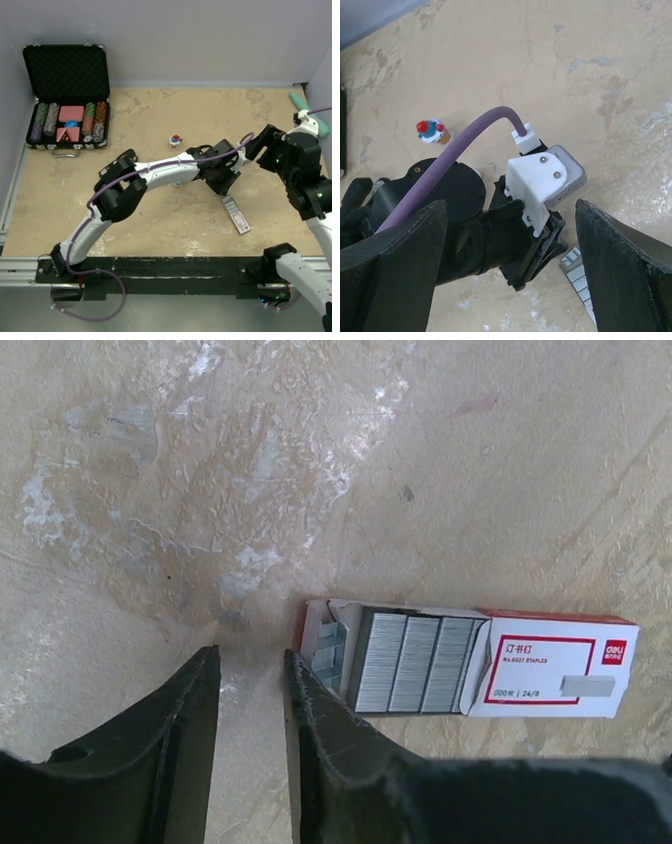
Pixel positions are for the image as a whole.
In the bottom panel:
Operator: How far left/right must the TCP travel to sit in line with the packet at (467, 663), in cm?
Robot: Approximately 7.5 centimeters right.
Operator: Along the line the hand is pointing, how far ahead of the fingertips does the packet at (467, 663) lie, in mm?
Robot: About 10 millimeters, forward only.
